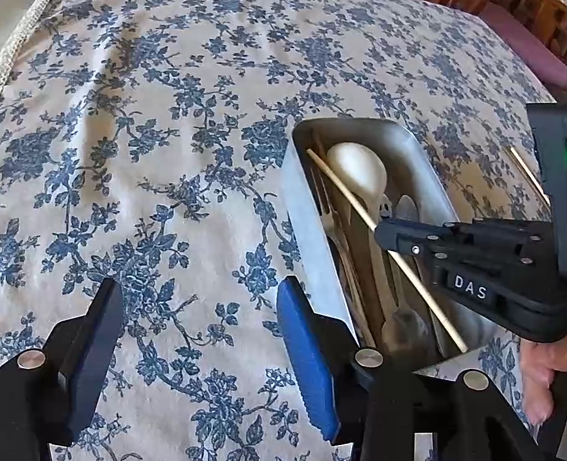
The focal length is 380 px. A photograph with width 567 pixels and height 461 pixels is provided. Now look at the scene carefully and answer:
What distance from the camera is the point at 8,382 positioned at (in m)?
0.06

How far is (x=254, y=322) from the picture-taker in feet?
0.85

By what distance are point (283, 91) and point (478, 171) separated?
0.828 ft

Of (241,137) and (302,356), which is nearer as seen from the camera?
(302,356)

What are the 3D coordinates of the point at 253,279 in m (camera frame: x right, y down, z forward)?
(-0.021, 0.036, 0.278)

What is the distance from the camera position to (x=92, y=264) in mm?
252

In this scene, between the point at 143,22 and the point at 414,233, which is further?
the point at 143,22

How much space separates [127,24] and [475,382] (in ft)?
1.76

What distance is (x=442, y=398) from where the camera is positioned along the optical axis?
0.08 metres

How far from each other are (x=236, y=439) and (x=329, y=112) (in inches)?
13.03

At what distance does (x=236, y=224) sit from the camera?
29.9cm

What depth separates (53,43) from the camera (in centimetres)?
38.6

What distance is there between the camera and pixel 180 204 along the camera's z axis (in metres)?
0.30

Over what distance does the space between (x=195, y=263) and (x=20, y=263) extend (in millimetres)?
138

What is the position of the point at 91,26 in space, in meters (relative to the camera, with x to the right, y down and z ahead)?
(-0.258, -0.284, 0.418)

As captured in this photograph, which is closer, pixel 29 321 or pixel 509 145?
pixel 29 321

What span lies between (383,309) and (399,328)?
2.0 cm

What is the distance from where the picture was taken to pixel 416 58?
0.53 metres

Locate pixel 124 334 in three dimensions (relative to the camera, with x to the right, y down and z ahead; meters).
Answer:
(-0.103, 0.072, 0.232)

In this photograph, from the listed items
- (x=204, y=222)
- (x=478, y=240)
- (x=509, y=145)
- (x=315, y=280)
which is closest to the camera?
(x=478, y=240)

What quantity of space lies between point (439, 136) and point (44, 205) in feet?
1.41

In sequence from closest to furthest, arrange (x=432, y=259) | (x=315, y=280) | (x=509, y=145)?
(x=432, y=259), (x=315, y=280), (x=509, y=145)

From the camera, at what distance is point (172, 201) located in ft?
0.97
